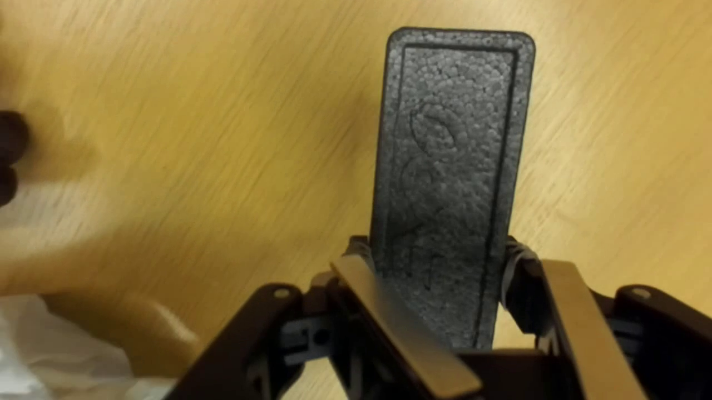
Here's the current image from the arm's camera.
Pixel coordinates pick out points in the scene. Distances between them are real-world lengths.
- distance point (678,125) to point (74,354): 368 mm
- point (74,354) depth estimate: 205 mm
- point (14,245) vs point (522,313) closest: Point (522,313)
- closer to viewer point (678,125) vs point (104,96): Point (104,96)
